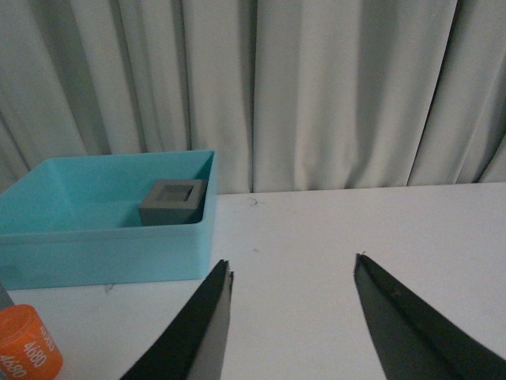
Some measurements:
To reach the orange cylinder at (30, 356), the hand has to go left.
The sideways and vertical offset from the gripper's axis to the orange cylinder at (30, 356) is 222 mm to the left and 215 mm down.
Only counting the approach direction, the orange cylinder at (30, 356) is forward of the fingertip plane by 104 mm.
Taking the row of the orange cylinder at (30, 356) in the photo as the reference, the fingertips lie above it.
